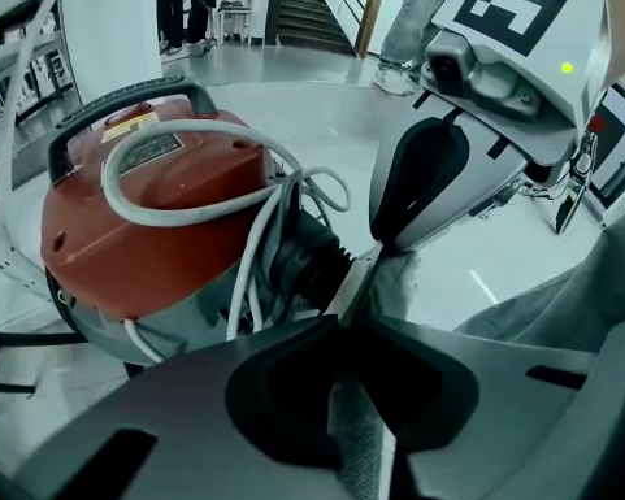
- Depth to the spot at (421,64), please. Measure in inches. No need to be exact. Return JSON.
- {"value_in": 32}
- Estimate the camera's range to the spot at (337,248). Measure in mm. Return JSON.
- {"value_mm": 153}
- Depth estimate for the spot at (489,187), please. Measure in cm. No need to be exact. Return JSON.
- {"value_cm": 8}
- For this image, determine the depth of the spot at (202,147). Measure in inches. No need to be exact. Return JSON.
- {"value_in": 4}
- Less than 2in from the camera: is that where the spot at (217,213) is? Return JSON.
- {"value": false}
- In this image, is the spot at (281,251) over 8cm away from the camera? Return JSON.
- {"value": true}
